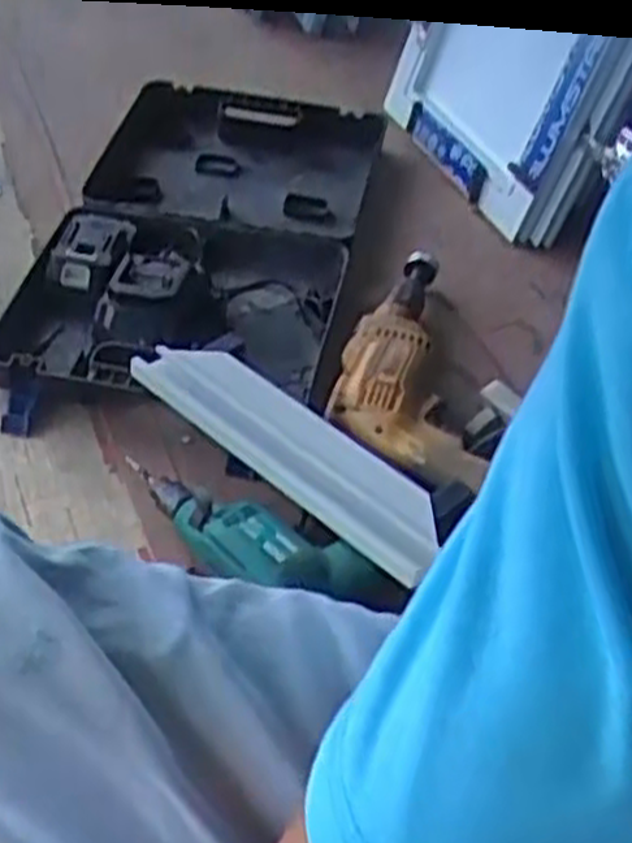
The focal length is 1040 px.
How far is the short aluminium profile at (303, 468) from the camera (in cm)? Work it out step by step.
Opposite edges: (158, 347), (433, 557)
True size ≈ 29.8 cm
Size in the image = sqrt((433 - 158)^2 + (557 - 347)^2) = 346 px
Depth = focal length * true size / size in the image = 1040 * 29.8 / 346 = 89.6 cm
